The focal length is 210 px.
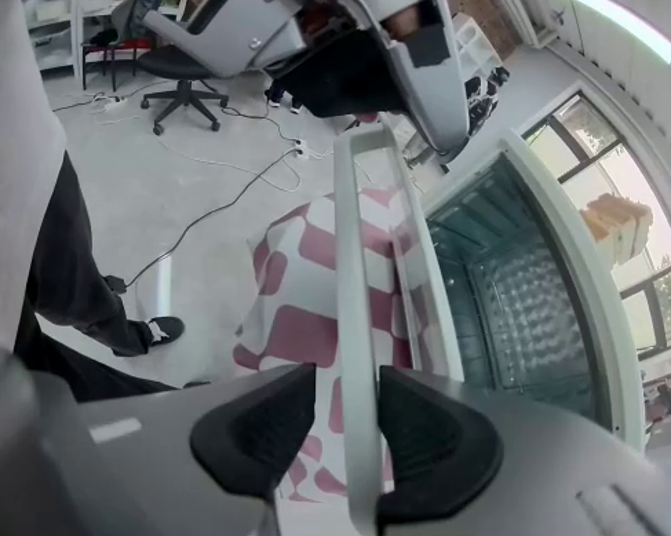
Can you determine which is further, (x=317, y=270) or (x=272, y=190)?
(x=272, y=190)

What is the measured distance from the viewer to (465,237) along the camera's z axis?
1.161ft

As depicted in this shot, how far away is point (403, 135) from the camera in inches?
101.58

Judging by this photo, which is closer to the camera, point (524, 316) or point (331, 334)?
point (331, 334)

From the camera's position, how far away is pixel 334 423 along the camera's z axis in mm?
211

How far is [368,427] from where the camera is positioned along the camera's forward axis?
8.7 centimetres

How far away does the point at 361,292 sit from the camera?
0.11 metres

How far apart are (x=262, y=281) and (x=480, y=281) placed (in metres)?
0.45

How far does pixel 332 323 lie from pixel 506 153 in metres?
0.31

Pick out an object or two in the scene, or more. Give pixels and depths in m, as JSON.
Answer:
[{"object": "door handle", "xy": [354, 262], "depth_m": 0.113}]

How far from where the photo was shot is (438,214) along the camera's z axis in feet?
0.97

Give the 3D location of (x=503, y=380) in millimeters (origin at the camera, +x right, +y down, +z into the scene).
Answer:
(335, 232, 315)

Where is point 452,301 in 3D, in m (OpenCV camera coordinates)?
(0.231, 0.067, 0.373)

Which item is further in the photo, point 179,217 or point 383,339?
point 179,217

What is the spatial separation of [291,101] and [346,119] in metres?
0.71

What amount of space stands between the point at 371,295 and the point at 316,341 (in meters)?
0.12

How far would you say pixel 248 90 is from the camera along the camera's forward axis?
153.2 cm

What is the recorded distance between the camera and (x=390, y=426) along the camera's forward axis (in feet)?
0.27
